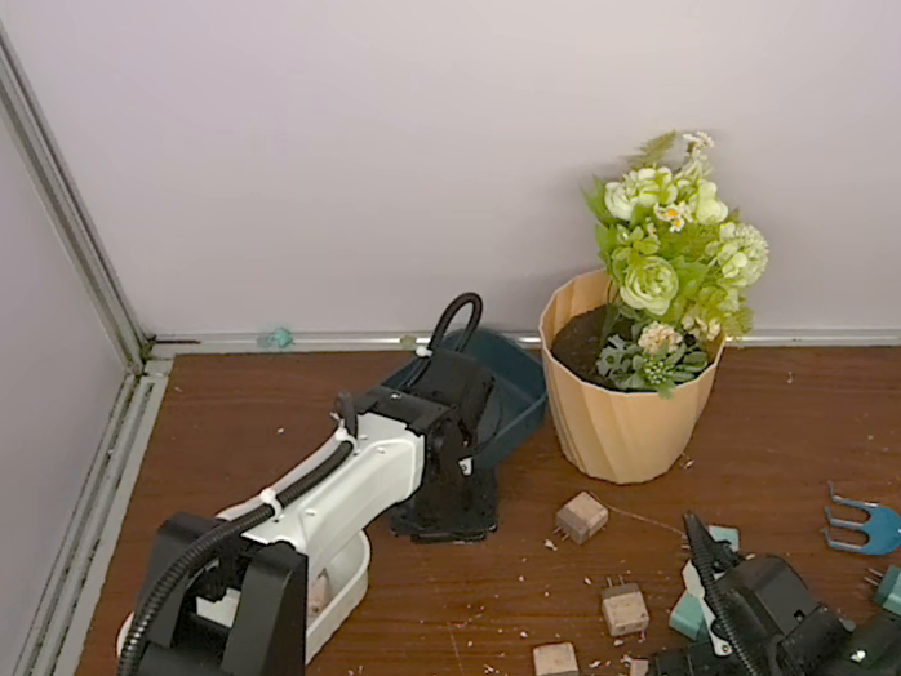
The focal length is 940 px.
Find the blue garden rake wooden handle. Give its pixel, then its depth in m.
(887, 530), 1.047 m
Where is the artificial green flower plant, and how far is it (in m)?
(683, 266), 0.919 m
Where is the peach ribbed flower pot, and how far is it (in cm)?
(617, 434), 99.1 cm
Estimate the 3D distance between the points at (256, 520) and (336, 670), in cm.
43.1
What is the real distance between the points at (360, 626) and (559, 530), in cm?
23.6
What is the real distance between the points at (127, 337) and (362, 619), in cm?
54.0
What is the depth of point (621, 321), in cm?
101.2
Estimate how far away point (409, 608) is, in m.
0.998
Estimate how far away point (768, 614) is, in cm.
64.5
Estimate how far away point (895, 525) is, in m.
1.044
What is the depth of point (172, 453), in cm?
114.2
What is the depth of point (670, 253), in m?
0.918
